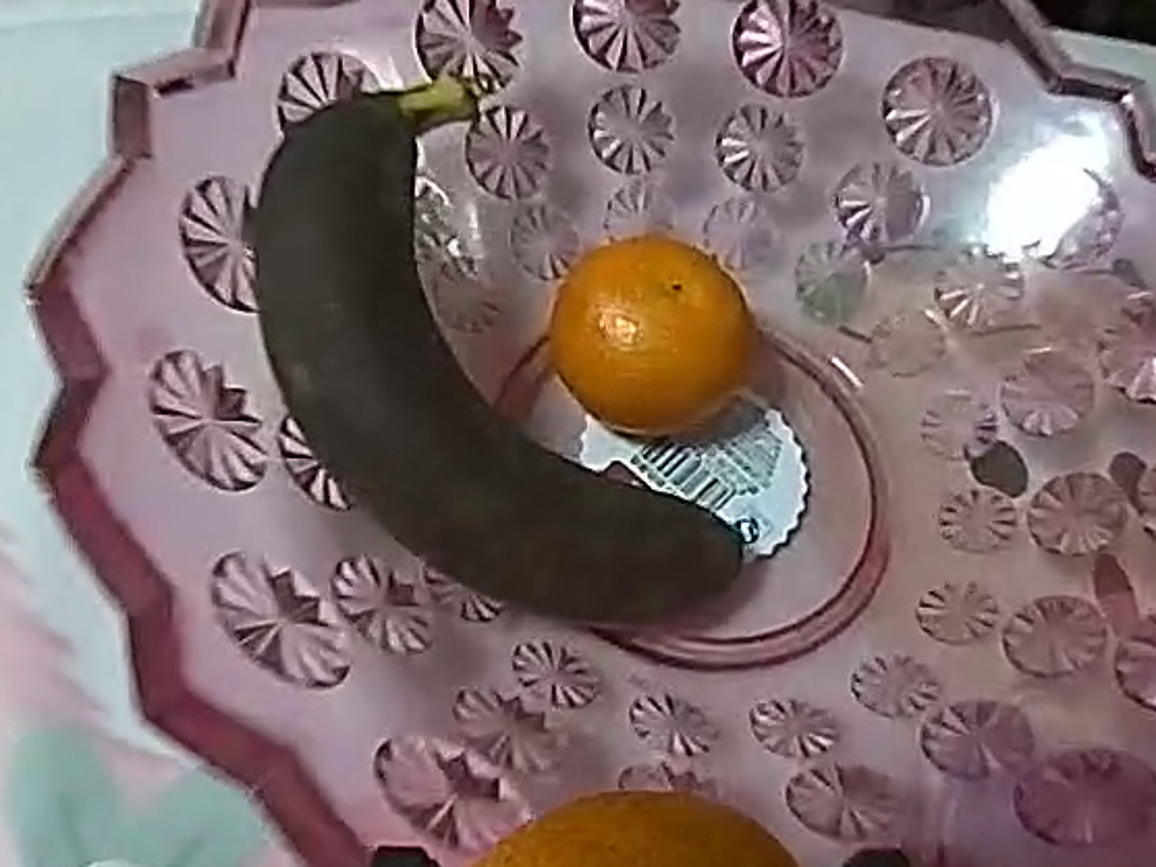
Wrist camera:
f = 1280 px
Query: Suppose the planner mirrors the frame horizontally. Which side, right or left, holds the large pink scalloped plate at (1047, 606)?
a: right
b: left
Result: b: left
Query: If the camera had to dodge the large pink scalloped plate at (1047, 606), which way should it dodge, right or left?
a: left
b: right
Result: a: left
